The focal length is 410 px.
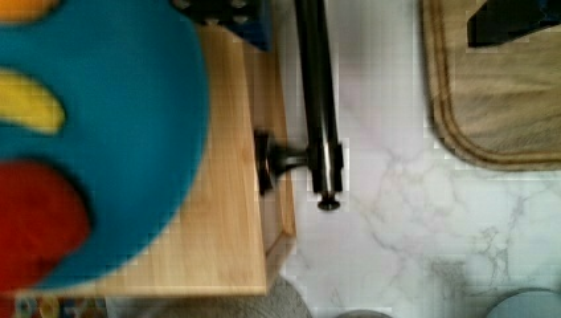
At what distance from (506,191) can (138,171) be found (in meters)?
0.29

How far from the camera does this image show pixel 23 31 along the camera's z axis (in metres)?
0.27

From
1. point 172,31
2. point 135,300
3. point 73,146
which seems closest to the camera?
point 172,31

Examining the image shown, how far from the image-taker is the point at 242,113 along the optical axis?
0.814ft

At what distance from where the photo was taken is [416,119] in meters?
0.35

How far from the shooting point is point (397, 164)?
1.181 feet

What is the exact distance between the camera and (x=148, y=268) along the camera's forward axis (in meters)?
0.27

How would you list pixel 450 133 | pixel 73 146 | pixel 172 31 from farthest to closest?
pixel 450 133 → pixel 73 146 → pixel 172 31

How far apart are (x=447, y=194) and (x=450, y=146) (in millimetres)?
44

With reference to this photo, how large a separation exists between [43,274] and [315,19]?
228 millimetres

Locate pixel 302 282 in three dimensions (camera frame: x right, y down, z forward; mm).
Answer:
(15, 121, 384)

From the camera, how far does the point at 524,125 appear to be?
327mm

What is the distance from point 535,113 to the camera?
0.33 meters

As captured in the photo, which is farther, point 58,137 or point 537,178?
point 537,178

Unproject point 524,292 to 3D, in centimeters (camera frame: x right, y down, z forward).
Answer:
(20.2, 11.7, 34.7)

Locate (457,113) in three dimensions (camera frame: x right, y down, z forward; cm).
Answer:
(13.9, -3.4, 33.5)

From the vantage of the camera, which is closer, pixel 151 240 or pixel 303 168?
pixel 151 240

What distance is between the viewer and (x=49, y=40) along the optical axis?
0.26m

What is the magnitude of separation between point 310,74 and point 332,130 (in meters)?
0.04

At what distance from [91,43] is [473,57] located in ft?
0.92

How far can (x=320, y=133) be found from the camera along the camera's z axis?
0.28 meters

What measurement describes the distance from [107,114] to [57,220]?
0.07 meters

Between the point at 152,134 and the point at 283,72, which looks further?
the point at 283,72
